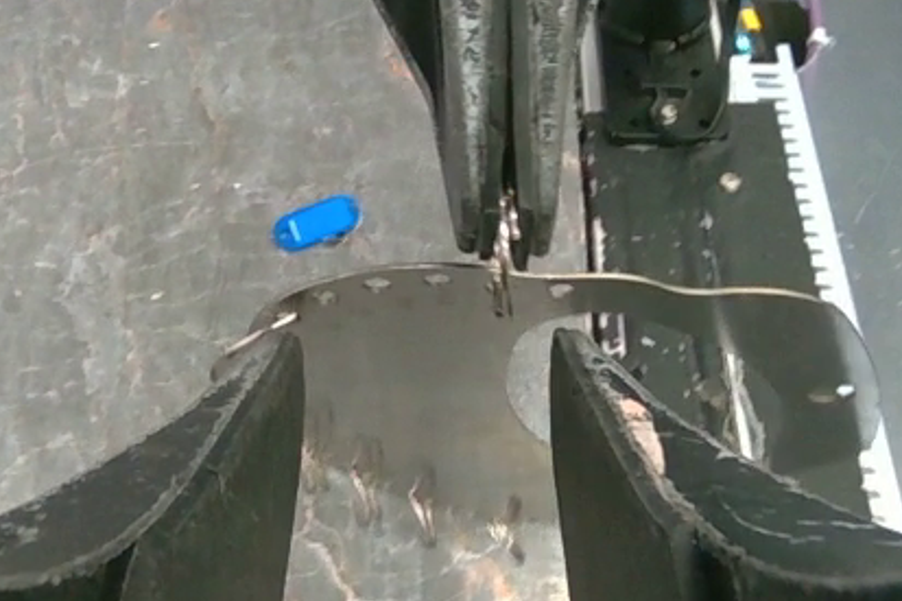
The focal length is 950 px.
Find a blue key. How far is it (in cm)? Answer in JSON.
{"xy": [326, 219], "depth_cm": 51.0}
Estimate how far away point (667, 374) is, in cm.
45.6
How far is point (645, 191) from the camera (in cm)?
52.2
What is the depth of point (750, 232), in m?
0.501
